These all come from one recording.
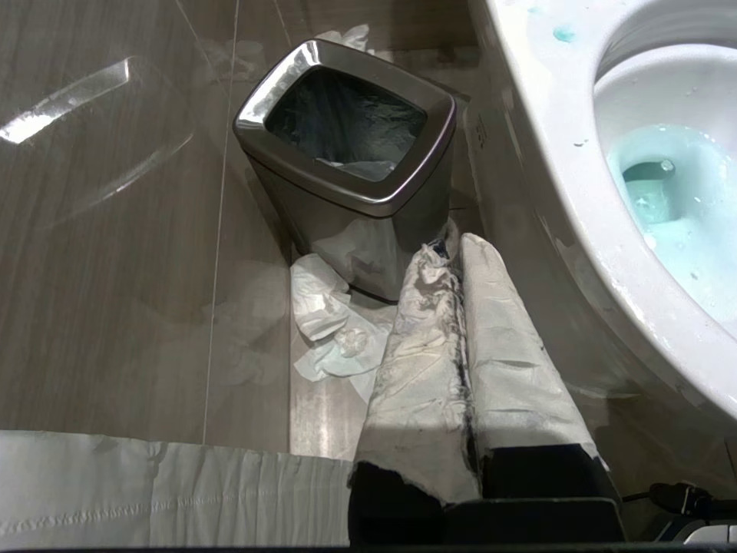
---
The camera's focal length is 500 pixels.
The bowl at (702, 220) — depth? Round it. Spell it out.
Forty-nine centimetres.
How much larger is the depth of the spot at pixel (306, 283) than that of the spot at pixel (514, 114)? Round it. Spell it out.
Thirty-seven centimetres.
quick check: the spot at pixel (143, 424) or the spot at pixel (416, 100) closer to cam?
The spot at pixel (143, 424).
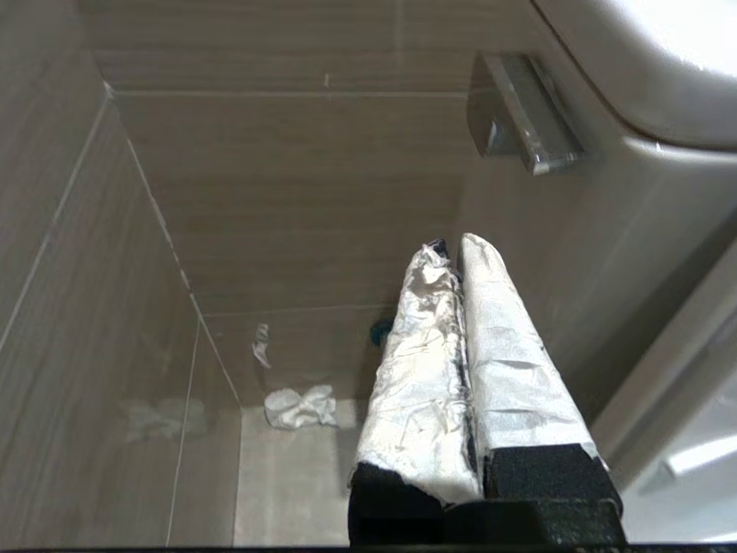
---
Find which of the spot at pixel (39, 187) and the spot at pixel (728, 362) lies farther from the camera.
The spot at pixel (39, 187).
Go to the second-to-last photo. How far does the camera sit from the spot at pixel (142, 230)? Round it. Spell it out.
Forty-two centimetres.
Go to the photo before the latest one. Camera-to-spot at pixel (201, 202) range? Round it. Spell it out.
Fifty-one centimetres.
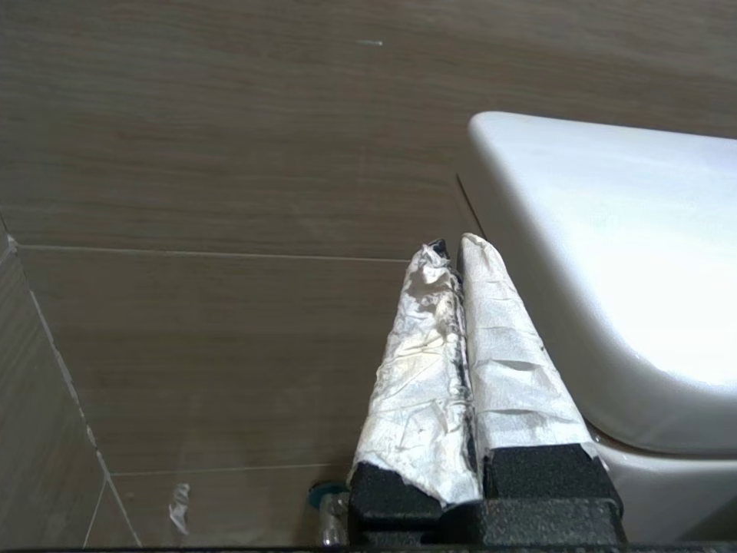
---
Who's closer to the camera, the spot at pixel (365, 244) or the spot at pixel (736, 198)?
The spot at pixel (736, 198).
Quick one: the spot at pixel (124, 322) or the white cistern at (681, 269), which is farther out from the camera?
The spot at pixel (124, 322).
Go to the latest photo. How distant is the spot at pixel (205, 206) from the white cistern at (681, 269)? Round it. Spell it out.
Thirty-one centimetres.
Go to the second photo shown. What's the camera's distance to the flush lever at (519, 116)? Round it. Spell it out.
Twenty-one centimetres.
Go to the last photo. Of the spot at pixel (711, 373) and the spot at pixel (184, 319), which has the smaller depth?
The spot at pixel (711, 373).
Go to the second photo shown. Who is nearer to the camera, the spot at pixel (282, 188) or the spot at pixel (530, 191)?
The spot at pixel (530, 191).
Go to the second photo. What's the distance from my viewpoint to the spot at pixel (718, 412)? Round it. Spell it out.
Nineteen centimetres.
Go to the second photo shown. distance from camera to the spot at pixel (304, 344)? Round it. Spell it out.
Seventy-one centimetres.
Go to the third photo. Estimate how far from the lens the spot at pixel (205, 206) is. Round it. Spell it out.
Thirty-seven centimetres.
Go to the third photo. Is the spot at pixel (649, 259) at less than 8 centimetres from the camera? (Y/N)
N.
